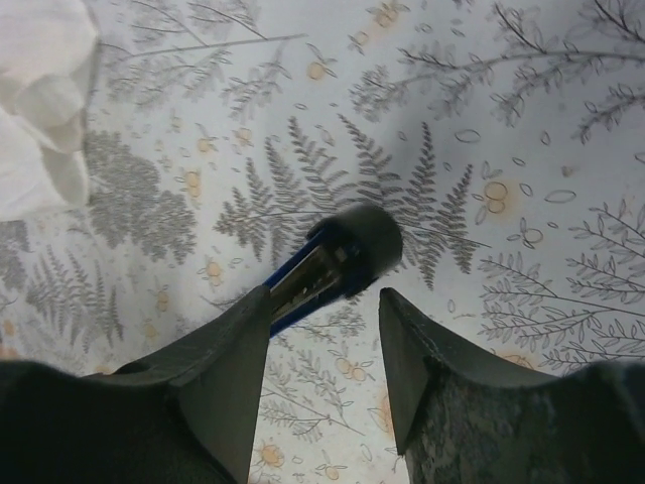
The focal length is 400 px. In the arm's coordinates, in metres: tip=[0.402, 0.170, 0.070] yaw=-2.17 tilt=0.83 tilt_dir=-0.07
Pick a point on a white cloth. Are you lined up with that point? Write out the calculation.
White cloth: pixel (47, 37)
Spot straight below the gripper: (355, 278)
Gap right in the image ≈ -0.248 m
Gap up in the image ≈ 0.142 m
Image right, in the arm's axes = (cos(yaw), sin(yaw)) = (cos(-2.17), sin(-2.17)) = (-0.564, -0.826)
Image up, in the arm's axes = (-sin(yaw), cos(yaw)) = (0.826, -0.564)
Move = gap right · image right + gap up · image up = -0.248 · (-0.564, -0.826) + 0.142 · (0.826, -0.564) = (0.257, 0.125) m
Goal = tip + move = (0.402, 0.170) + (0.257, 0.125) = (0.659, 0.295) m
Distance to move = √(0.257² + 0.125²) = 0.286 m
Lined up (within 0.02 m)? 0.286 ≥ 0.02, so no
